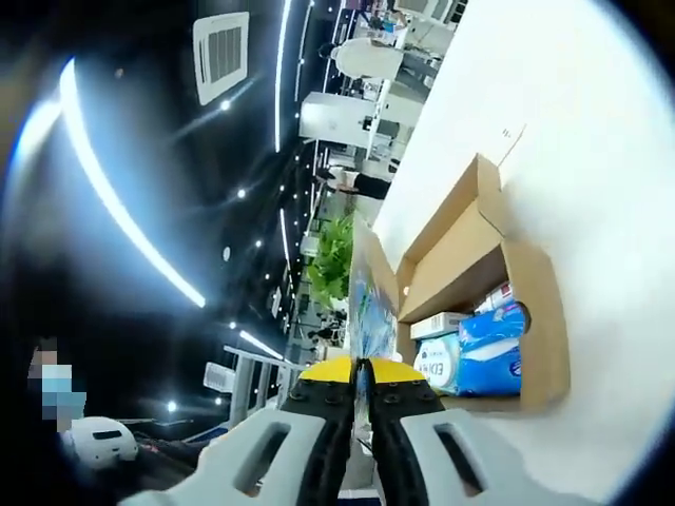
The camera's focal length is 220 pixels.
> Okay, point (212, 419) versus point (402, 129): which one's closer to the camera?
point (212, 419)
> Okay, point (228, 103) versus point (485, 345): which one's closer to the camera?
point (485, 345)
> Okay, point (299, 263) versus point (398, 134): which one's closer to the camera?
point (398, 134)
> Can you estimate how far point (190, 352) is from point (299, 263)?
3.54 m
